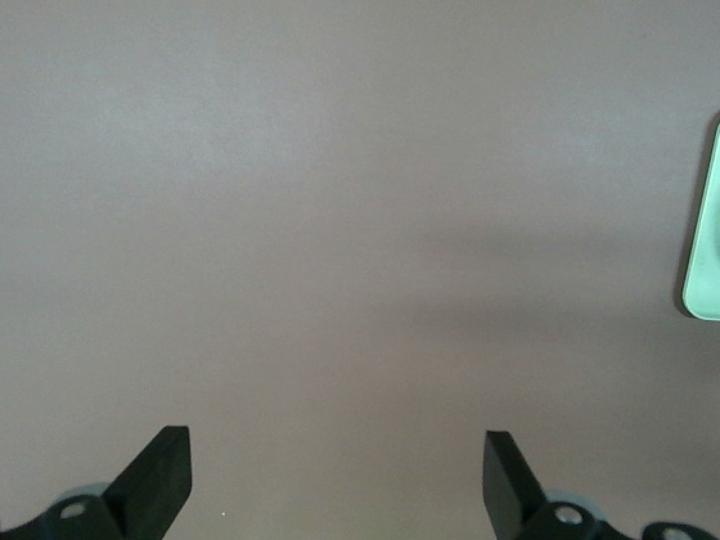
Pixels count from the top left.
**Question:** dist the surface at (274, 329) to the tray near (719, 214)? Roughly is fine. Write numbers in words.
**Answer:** Fifty-seven centimetres

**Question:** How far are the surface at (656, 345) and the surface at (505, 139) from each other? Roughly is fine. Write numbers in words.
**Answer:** Thirty-four centimetres

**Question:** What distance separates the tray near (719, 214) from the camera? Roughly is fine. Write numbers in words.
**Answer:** Sixty centimetres

